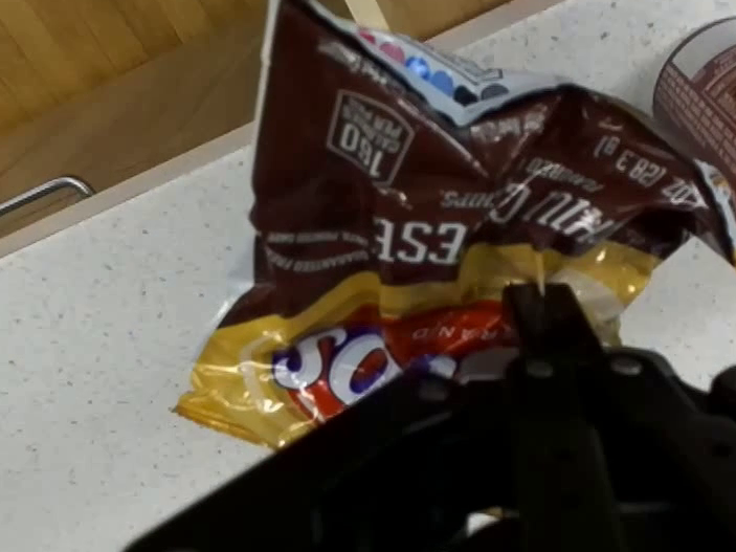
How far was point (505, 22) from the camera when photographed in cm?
28.0

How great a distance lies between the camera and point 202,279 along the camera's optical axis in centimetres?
34.2

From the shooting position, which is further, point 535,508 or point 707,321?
point 707,321

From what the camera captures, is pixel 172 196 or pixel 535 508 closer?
pixel 535 508

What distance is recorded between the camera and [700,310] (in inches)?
13.03

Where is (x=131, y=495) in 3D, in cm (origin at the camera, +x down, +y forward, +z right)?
(11.7, 41.7, -12.6)

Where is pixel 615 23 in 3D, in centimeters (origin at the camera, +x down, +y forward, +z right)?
(-9.2, 27.1, 9.0)

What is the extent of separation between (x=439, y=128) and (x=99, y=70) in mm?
1151

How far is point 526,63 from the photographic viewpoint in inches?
11.05

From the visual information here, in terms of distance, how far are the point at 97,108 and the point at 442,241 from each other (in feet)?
2.702

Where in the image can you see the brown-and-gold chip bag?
(426,230)

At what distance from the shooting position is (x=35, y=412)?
0.390m

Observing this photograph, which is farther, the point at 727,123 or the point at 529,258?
the point at 727,123

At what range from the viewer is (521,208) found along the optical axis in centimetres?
15.9

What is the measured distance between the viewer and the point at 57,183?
461mm

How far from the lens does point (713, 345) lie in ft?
1.116

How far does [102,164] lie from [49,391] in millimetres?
250

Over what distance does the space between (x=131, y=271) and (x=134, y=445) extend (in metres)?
0.105
